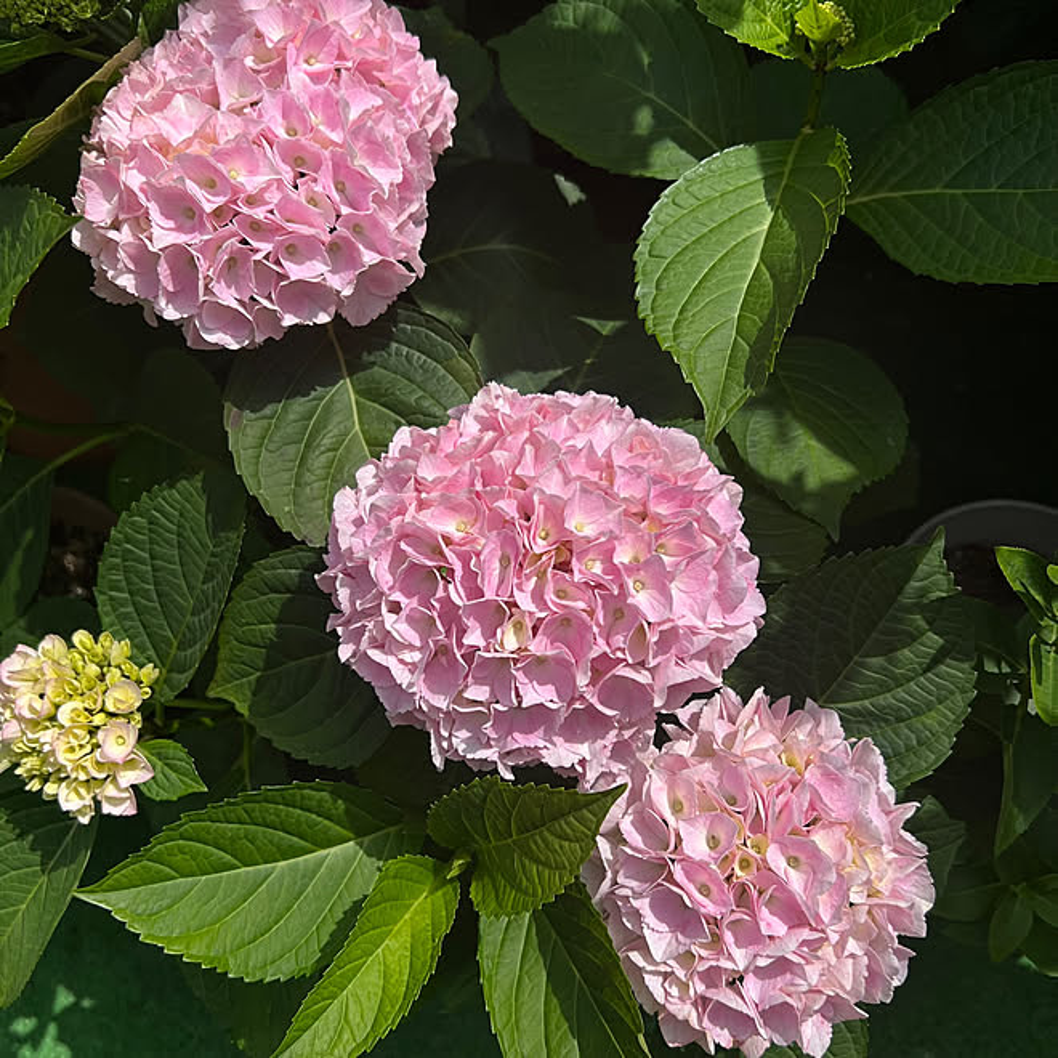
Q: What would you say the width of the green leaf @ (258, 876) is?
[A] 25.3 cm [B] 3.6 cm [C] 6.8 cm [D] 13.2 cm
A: C
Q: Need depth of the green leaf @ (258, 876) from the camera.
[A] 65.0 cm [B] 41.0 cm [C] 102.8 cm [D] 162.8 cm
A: A
